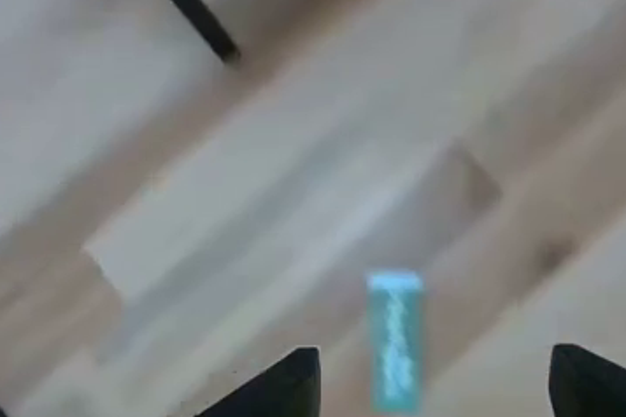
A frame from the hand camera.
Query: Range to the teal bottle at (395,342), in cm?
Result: Roughly 27 centimetres
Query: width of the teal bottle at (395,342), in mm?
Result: Roughly 24 millimetres
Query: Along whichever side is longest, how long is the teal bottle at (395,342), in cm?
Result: Roughly 7 centimetres
